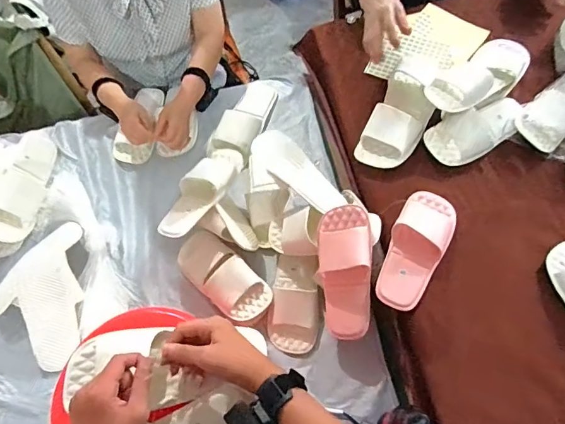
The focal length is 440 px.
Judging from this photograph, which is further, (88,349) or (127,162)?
(127,162)

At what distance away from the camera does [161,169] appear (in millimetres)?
1094

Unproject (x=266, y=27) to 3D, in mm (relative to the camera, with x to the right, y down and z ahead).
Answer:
(-79, -929, 2281)

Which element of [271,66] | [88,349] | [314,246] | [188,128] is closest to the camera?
[88,349]

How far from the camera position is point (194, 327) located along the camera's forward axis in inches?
22.05

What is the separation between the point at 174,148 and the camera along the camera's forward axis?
3.459 ft

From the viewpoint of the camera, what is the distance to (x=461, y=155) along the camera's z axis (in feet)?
2.852

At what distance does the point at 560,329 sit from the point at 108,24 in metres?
1.160

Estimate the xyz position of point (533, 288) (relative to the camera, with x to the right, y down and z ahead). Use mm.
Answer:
(438, 134, 752)

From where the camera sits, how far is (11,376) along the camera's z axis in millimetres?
857

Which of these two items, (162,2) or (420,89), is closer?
(420,89)

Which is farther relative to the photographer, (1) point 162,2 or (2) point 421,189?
(1) point 162,2

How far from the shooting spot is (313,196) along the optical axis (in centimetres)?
88.4

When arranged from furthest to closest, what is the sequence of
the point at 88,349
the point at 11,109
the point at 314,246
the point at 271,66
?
the point at 271,66
the point at 11,109
the point at 314,246
the point at 88,349

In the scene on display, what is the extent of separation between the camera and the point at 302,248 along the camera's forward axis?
2.823 feet

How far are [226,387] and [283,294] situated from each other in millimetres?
319

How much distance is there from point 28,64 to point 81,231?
0.717 meters

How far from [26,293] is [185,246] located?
0.316m

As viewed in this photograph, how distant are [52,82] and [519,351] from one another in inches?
57.03

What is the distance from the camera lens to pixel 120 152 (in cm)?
109.8

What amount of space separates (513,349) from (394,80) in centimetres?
57.5

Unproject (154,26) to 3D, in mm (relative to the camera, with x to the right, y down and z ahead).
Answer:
(-310, -451, 1112)

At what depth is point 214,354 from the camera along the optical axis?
1.692 ft
